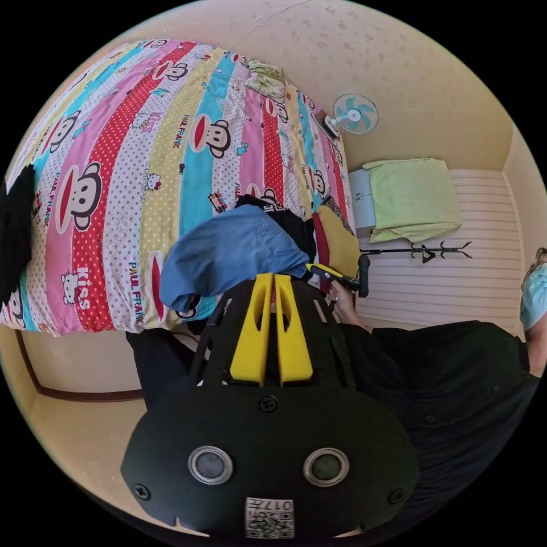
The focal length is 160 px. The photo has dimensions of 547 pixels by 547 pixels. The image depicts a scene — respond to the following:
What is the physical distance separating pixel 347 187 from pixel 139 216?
130.2cm

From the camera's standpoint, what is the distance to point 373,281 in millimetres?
2124

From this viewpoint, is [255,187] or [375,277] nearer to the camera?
[255,187]

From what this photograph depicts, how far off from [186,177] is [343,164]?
1.233 m

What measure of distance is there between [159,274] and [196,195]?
259 millimetres

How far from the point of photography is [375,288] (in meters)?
2.108

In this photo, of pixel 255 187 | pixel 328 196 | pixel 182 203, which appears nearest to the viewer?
pixel 182 203

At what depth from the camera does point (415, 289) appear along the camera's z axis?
1.651m

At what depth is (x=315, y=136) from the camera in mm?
830

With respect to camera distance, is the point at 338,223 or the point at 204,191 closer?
the point at 204,191

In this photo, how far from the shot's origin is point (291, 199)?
0.688 meters

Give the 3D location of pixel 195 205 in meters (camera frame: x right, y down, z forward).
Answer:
(-0.248, -0.220, 0.417)

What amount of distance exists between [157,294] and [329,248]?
614 mm

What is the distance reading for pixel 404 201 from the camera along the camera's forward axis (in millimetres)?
1359

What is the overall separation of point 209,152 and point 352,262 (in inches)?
28.85

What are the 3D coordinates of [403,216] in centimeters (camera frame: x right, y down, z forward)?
(144.0, -71.7, 141.1)

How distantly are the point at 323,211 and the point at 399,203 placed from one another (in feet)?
4.960

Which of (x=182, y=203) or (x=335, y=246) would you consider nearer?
(x=182, y=203)

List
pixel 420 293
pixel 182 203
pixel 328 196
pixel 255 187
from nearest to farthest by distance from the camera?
pixel 182 203 → pixel 255 187 → pixel 328 196 → pixel 420 293

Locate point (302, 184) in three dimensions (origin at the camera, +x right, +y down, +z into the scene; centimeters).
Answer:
(12.7, -48.4, 73.2)

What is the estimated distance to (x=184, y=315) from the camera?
40.2 centimetres

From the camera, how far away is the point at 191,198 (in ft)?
1.336

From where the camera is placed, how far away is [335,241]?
2.050ft
